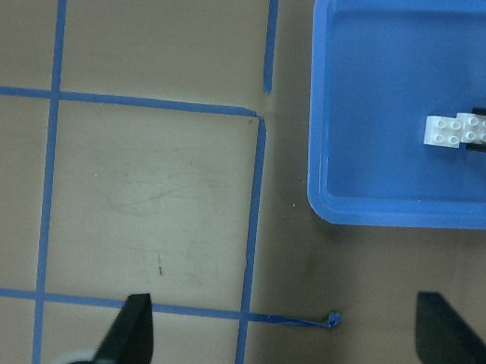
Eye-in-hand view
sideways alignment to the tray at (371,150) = Right 12.1cm
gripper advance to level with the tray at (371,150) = 33.6cm
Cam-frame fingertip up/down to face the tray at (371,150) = Up
